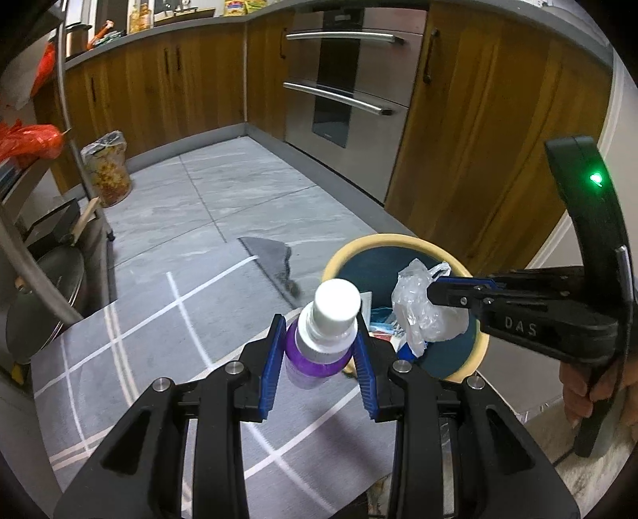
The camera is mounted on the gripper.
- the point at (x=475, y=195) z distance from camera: 46 cm
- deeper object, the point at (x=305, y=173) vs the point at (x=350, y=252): the point at (x=305, y=173)
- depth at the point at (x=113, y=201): 83 cm
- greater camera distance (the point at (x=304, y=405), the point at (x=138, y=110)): the point at (x=138, y=110)
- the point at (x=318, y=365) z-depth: 10 cm
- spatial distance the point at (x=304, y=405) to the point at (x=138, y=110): 141 cm
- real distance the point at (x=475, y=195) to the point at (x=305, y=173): 74 cm
